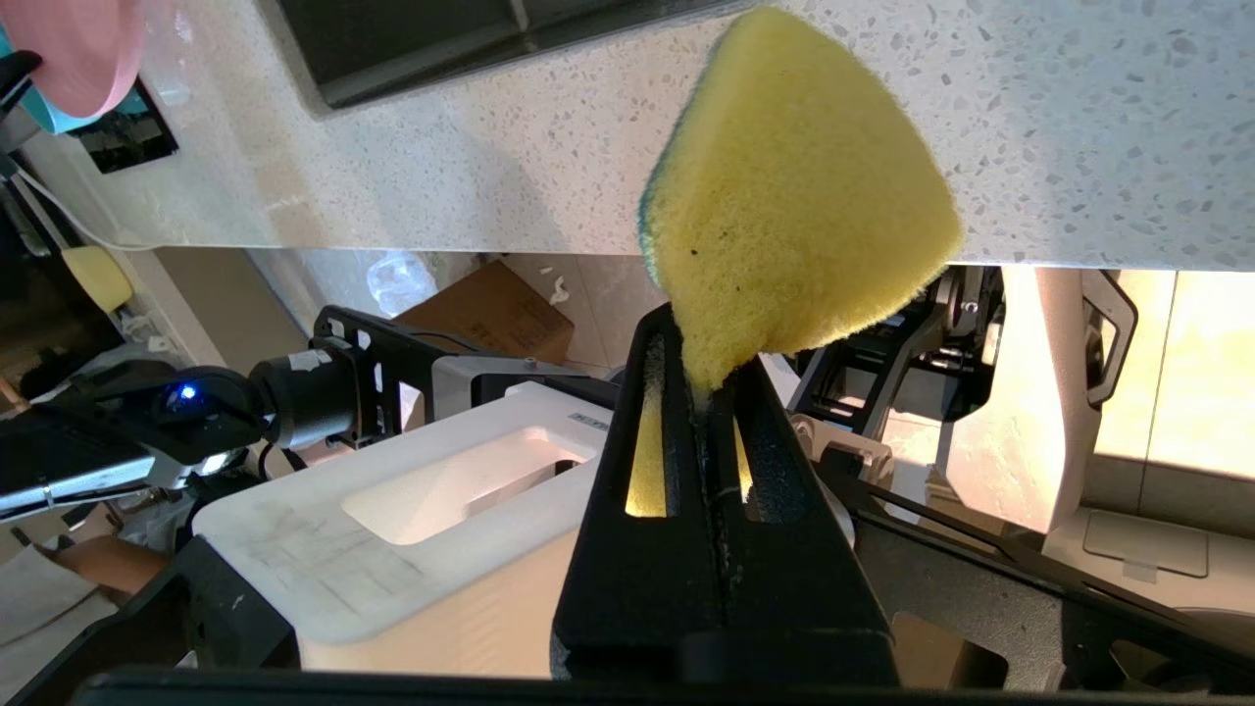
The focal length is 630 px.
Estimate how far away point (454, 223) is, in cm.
40.1
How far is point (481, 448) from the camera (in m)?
0.39
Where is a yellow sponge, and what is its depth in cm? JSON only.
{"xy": [799, 222], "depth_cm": 11.2}
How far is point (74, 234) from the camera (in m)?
1.09
